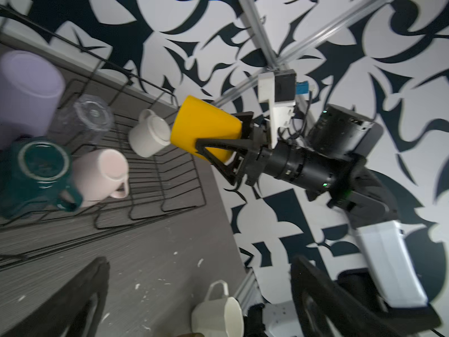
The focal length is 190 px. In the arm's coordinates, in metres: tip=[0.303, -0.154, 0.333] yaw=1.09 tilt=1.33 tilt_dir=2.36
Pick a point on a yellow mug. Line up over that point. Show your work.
Yellow mug: pixel (201, 121)
Spot straight below the gripper: (6, 315)
Error right in the image ≈ 0.053 m
Error up in the image ≈ 0.195 m
Image right, in the arm's axes = (cos(yaw), sin(yaw)) = (cos(1.09), sin(1.09)) = (0.462, 0.887)
Image up, in the arm's axes = (-sin(yaw), cos(yaw)) = (-0.887, 0.462)
Move = error right × image right + error up × image up = 0.053 × (0.462, 0.887) + 0.195 × (-0.887, 0.462) = (-0.148, 0.137) m
Goal = tip + move = (0.303, -0.154) + (-0.148, 0.137) = (0.155, -0.017) m
Length of the move = √((-0.148)² + 0.137²) = 0.202 m
Lined up already (within 0.02 m)? 0.202 ≥ 0.02, so no
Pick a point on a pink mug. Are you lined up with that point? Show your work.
Pink mug: pixel (100, 172)
Spot straight below the gripper: (6, 315)
Error right in the image ≈ -0.001 m
Error up in the image ≈ 0.152 m
Image right, in the arm's axes = (cos(yaw), sin(yaw)) = (cos(1.09), sin(1.09)) = (0.462, 0.887)
Image up, in the arm's axes = (-sin(yaw), cos(yaw)) = (-0.887, 0.462)
Move = error right × image right + error up × image up = -0.001 × (0.462, 0.887) + 0.152 × (-0.887, 0.462) = (-0.135, 0.069) m
Goal = tip + move = (0.303, -0.154) + (-0.135, 0.069) = (0.168, -0.085) m
Length of the move = √((-0.135)² + 0.069²) = 0.152 m
Lined up (within 0.02 m)? 0.152 ≥ 0.02, so no
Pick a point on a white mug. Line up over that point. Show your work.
White mug: pixel (216, 316)
Spot straight below the gripper: (6, 315)
Error right in the image ≈ 0.369 m
Error up in the image ≈ 0.012 m
Image right, in the arm's axes = (cos(yaw), sin(yaw)) = (cos(1.09), sin(1.09)) = (0.462, 0.887)
Image up, in the arm's axes = (-sin(yaw), cos(yaw)) = (-0.887, 0.462)
Move = error right × image right + error up × image up = 0.369 × (0.462, 0.887) + 0.012 × (-0.887, 0.462) = (0.160, 0.333) m
Goal = tip + move = (0.303, -0.154) + (0.160, 0.333) = (0.463, 0.179) m
Length of the move = √(0.160² + 0.333²) = 0.369 m
Lined up already (within 0.02 m)? 0.369 ≥ 0.02, so no
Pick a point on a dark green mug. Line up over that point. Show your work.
Dark green mug: pixel (29, 178)
Spot straight below the gripper: (6, 315)
Error right in the image ≈ -0.069 m (as if seen from straight overhead; perspective puts the point's pixel right of the landing spot)
Error up in the image ≈ 0.099 m
Image right, in the arm's axes = (cos(yaw), sin(yaw)) = (cos(1.09), sin(1.09)) = (0.462, 0.887)
Image up, in the arm's axes = (-sin(yaw), cos(yaw)) = (-0.887, 0.462)
Move = error right × image right + error up × image up = -0.069 × (0.462, 0.887) + 0.099 × (-0.887, 0.462) = (-0.120, -0.015) m
Goal = tip + move = (0.303, -0.154) + (-0.120, -0.015) = (0.183, -0.169) m
Length of the move = √((-0.120)² + (-0.015)²) = 0.121 m
Lined up already (within 0.02 m)? 0.121 ≥ 0.02, so no
